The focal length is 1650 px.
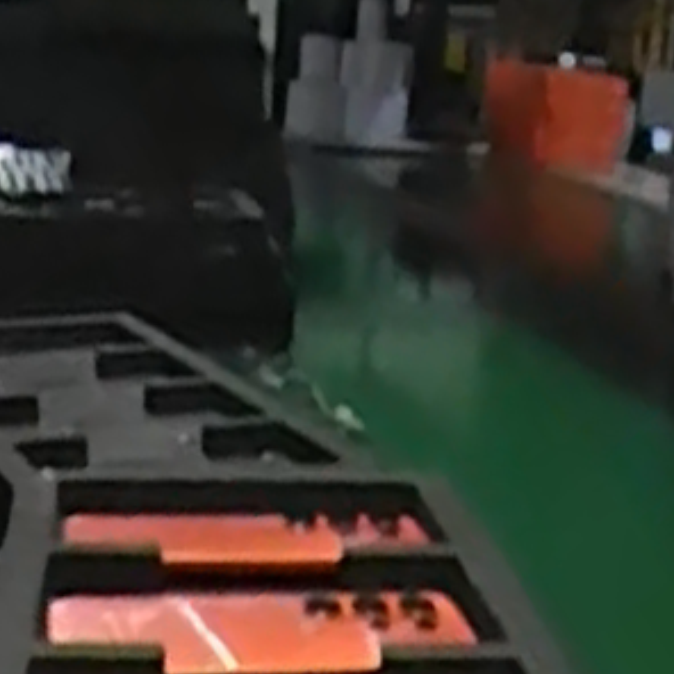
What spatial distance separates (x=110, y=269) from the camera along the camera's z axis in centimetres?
151.7

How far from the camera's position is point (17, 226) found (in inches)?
60.53

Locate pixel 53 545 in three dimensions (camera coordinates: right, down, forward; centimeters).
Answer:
(-12.4, 9.1, 71.0)

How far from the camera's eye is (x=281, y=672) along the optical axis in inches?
24.81

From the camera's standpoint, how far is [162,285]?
4.942 ft

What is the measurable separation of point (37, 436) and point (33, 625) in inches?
18.91

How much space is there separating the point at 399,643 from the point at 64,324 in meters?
0.732

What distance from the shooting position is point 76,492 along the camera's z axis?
0.828 meters

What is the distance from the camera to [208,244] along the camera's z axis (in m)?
1.497

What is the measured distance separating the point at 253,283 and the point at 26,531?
840mm

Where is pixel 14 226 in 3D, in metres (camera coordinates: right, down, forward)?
(-0.302, -0.104, 1.540)

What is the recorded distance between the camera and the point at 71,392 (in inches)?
48.85

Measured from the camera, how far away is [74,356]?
4.208 ft

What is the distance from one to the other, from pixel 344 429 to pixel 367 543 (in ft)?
1.802

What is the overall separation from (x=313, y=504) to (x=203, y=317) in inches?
29.86

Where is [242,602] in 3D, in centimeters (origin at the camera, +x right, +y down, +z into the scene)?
(-4.0, 11.3, 69.6)

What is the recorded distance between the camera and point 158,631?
0.638m

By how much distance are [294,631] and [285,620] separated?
14mm
